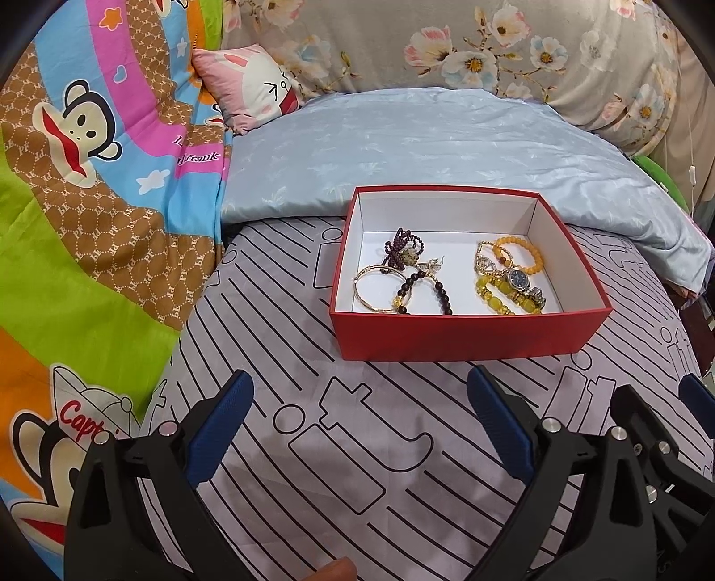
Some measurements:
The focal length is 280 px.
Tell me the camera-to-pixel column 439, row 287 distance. 26.0 centimetres
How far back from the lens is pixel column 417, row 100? 76.4 centimetres
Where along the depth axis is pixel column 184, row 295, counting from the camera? 33.7 centimetres
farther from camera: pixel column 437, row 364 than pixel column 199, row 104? no
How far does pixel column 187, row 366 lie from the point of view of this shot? 22.8 centimetres
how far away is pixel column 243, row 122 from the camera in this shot 66.0 centimetres
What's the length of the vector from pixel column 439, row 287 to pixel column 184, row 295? 33.5 centimetres
